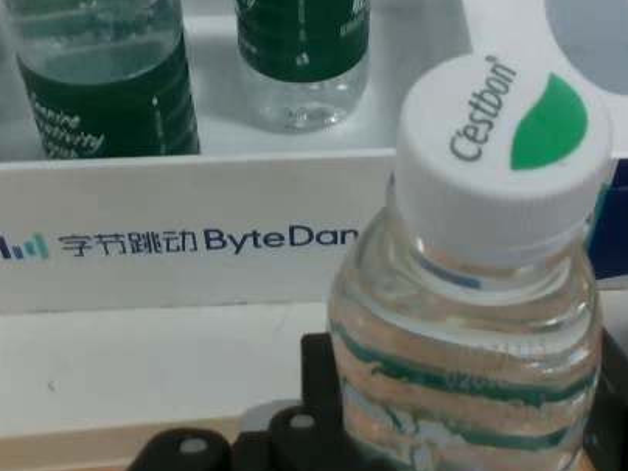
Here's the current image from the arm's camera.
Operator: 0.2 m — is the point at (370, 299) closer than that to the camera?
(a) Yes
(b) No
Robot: a
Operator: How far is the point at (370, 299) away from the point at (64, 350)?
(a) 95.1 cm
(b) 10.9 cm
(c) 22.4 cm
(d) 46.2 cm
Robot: c
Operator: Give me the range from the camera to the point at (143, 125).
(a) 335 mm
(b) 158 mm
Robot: a
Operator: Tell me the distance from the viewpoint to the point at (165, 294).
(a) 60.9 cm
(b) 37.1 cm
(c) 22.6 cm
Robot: b
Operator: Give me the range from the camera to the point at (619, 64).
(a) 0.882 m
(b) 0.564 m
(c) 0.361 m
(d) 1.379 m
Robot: c
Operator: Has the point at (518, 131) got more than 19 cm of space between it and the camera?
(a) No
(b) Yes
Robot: a
